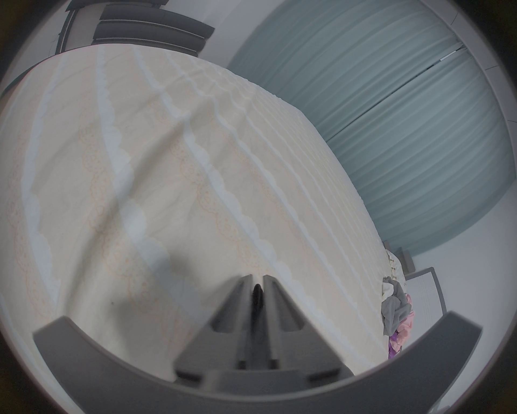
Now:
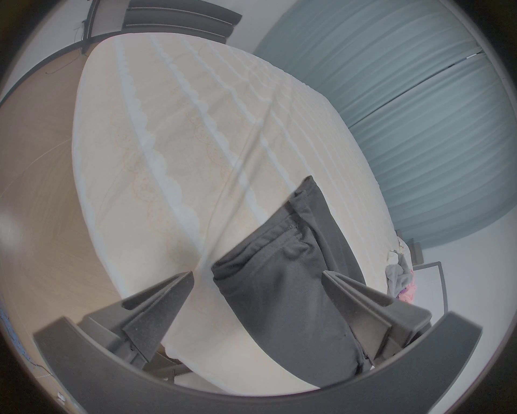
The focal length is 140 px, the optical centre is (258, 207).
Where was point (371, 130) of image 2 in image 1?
[352, 141]
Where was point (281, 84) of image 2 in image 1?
[236, 92]
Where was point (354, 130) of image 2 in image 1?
[333, 142]
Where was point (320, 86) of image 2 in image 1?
[295, 98]
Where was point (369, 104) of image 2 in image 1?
[348, 113]
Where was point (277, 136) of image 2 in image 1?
[184, 192]
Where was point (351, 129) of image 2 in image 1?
[330, 141]
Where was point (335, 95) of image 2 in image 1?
[311, 106]
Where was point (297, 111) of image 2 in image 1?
[254, 126]
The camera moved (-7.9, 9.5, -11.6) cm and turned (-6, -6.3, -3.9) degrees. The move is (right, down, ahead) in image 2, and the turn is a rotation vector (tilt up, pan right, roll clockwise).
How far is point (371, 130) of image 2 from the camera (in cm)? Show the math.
In image 1: (352, 141)
Lens distortion: too large to triangulate
Depth: about 103.7 cm
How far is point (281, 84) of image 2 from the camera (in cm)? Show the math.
In image 1: (236, 92)
Lens distortion: too large to triangulate
Depth: about 36.8 cm
